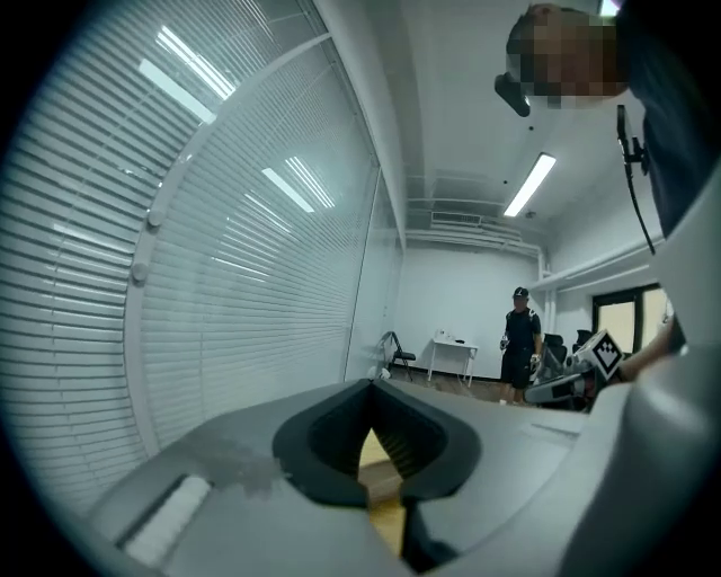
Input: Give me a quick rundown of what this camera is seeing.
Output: It's a fisheye view of a white-walled room, with a grey gripper body and black jaws at the bottom and glass panels with blinds on the left. A person in dark clothes and a cap stands near a small white table at the back, and another person with a blurred face is close by at the upper right. There's also a device with a black-and-white square marker on the right.
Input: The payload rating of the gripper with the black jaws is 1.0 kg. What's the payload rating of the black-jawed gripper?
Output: It's rated for 1.0 kg.
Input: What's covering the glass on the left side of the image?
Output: Horizontal window blinds
Input: Depth ordering question: point (228, 338) in front of the point at (452, 344) relative to the camera? Format: JSON
Output: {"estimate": true}
Input: What is the depth value of the chair at (394, 352) in metres? Format: JSON
Output: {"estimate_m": 2.90}
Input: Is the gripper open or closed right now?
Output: The black jaws look partly open, with a gap between them.
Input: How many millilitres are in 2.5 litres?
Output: 2500 mL
Input: Does point (223, 248) or point (469, 369) sit farther from the camera? Format: JSON
Output: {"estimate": "point (469, 369)"}
